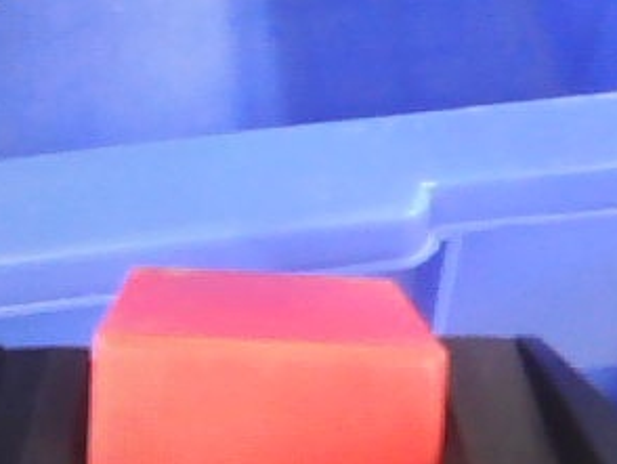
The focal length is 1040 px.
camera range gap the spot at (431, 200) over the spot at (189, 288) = 3 inches.
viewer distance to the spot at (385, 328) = 4 inches.
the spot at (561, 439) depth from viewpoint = 4 inches.
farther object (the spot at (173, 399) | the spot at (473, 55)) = The spot at (473, 55).
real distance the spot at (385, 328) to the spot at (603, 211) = 4 inches.
